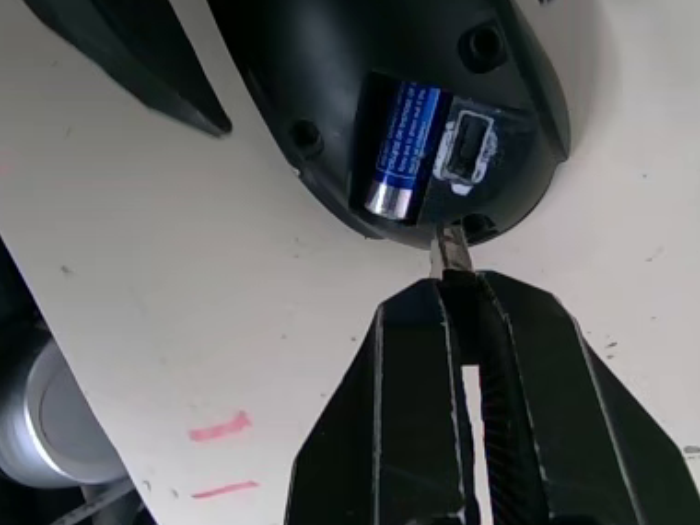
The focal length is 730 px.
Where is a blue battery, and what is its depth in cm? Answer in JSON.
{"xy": [402, 150], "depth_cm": 14.7}
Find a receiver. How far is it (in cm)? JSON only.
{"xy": [444, 253], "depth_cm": 13.4}
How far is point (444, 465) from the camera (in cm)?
6.3
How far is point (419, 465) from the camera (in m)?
0.063
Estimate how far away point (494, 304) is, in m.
0.082
